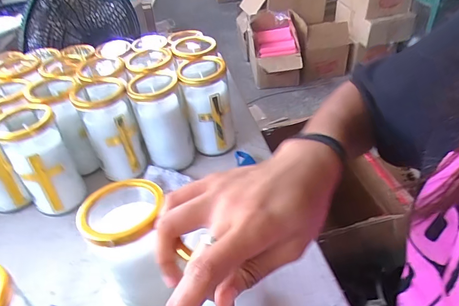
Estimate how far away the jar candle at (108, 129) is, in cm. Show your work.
Edges: (93, 78), (123, 179)
Actual size ≈ 15.1 cm
Size in pixels = √((123 − 93)² + (179 − 78)²) = 105 px
Focal length ≈ 340 px
Depth = focal length × actual size / size in pixels = 340 × 15.1 / 105 = 48.9 cm
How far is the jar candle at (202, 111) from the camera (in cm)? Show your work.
Edges: (198, 58), (223, 154)
Actual size ≈ 14.8 cm
Size in pixels = √((223 − 198)² + (154 − 58)²) = 99 px
Depth = focal length × actual size / size in pixels = 340 × 14.8 / 99 = 50.8 cm
